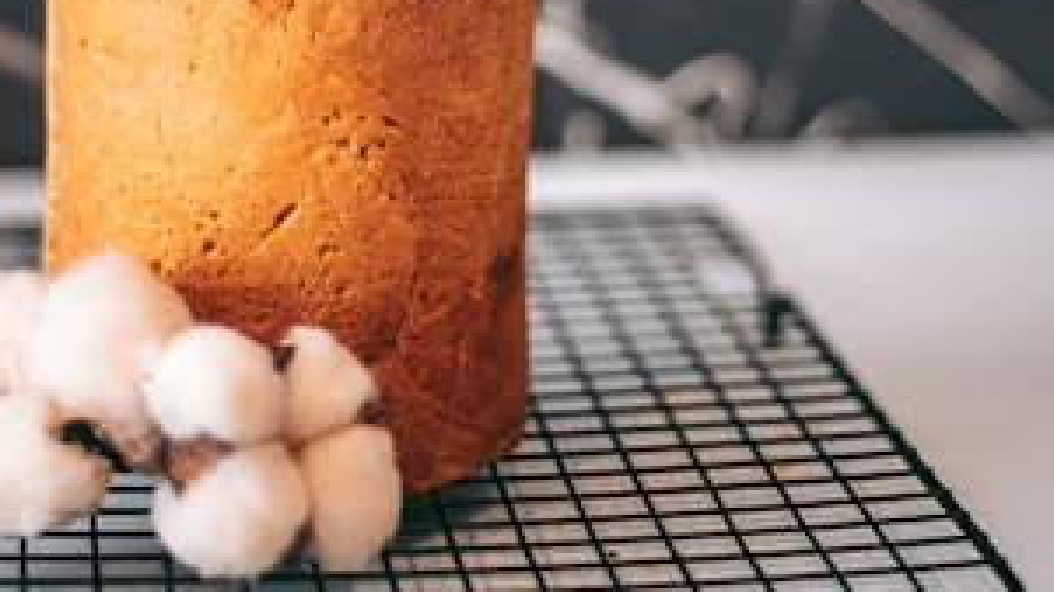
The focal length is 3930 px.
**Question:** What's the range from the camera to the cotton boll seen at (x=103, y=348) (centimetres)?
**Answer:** Around 70 centimetres.

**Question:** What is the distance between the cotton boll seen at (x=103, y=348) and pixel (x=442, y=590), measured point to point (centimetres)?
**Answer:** It's about 8 centimetres.

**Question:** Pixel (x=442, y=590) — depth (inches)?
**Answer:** Roughly 28 inches.

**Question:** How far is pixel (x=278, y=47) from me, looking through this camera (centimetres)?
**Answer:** Roughly 74 centimetres.

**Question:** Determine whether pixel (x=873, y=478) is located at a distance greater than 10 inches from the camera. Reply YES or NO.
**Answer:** YES

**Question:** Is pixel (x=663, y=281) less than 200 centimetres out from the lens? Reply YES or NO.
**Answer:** YES

